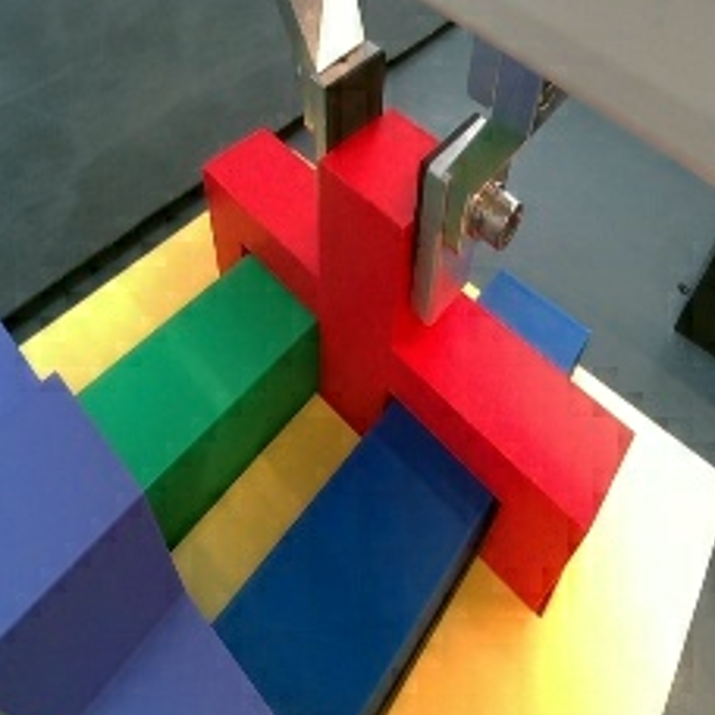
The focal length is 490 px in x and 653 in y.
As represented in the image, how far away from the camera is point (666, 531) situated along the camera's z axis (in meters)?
0.165

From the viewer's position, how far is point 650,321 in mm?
291

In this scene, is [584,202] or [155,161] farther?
[584,202]

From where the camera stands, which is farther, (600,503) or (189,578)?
(189,578)

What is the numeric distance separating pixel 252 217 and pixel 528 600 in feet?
0.425

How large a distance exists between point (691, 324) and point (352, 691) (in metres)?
0.265

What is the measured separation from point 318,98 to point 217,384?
7.3 cm

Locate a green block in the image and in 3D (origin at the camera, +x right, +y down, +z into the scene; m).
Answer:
(202, 384), at (-0.049, 0.006, 0.156)

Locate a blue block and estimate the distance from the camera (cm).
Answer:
(359, 584), 12.6 cm

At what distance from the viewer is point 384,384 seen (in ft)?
0.500

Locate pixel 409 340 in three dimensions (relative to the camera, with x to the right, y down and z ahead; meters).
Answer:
(0.015, -0.004, 0.142)

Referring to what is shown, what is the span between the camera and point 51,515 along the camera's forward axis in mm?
80

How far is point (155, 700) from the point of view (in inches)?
3.83

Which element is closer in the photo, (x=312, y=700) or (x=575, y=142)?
(x=312, y=700)

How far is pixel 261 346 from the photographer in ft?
0.538

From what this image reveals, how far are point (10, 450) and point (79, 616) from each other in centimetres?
2.6

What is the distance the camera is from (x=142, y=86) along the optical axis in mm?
305

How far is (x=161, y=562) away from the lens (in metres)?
0.096

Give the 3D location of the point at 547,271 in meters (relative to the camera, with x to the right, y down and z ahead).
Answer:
(0.120, -0.041, 0.309)
